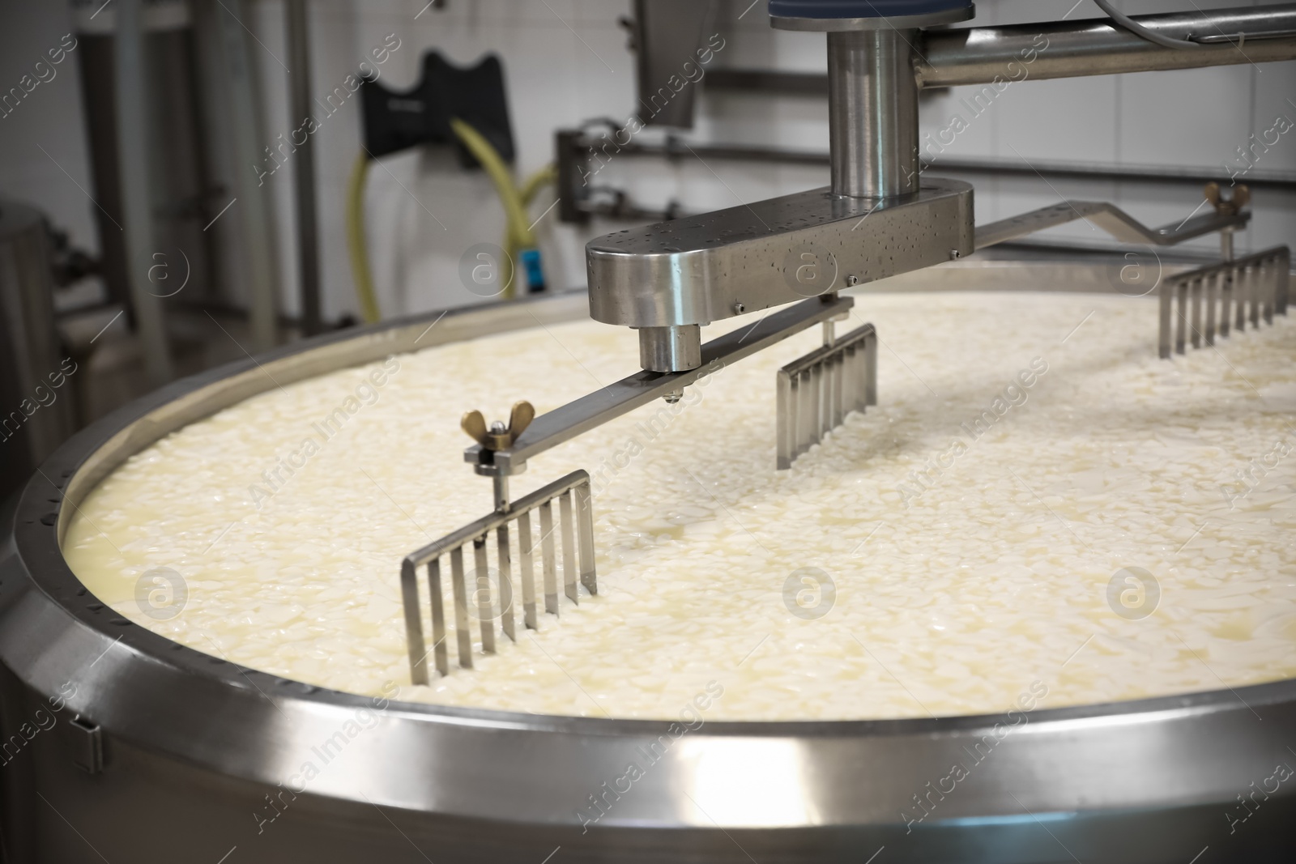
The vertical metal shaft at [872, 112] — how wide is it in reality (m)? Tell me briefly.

Around 0.11 m, I'd say.

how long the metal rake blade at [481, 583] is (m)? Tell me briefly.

Maybe 0.25 m.

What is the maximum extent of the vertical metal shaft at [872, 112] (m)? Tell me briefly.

About 0.20 m, I think.

